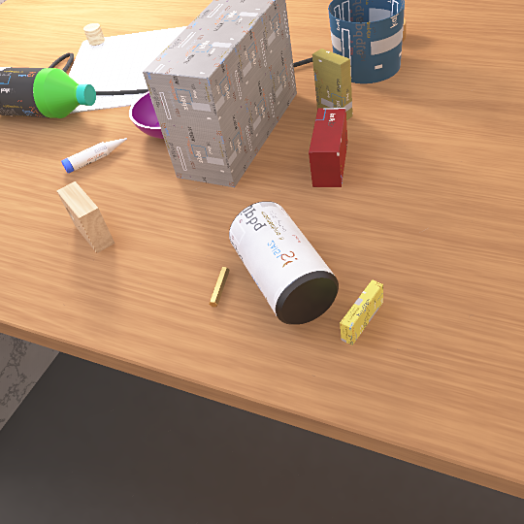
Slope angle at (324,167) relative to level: 90°
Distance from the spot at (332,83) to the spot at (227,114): 6.6 in
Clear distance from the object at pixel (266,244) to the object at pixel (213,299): 0.8 in
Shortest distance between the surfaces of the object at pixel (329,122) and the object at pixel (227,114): 2.9 in
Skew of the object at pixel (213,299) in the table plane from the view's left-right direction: 77°
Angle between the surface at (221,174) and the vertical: 0°
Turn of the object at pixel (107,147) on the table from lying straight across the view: 33°
